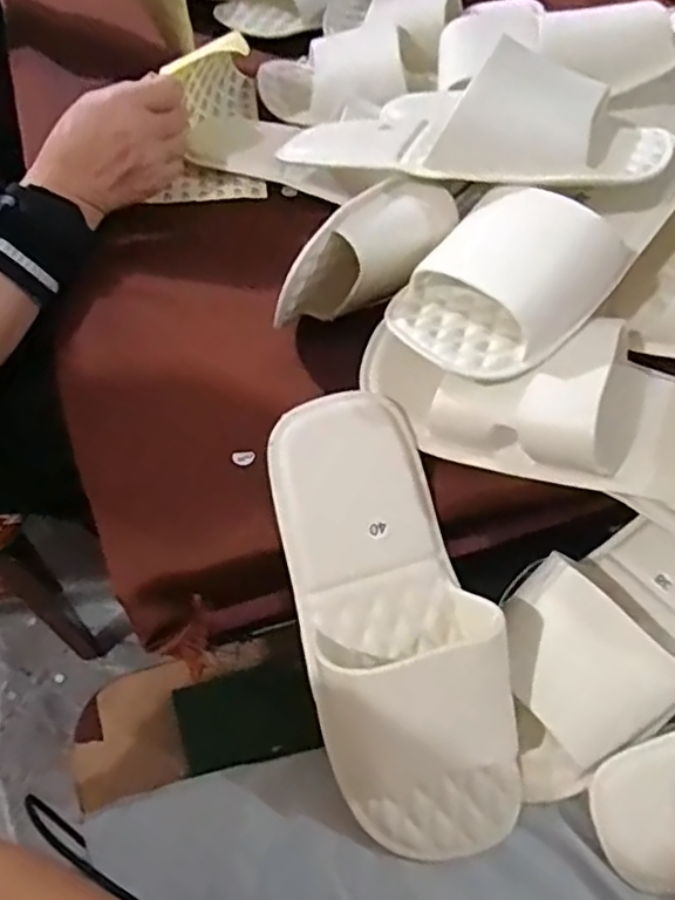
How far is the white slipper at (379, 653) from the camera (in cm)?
39.4
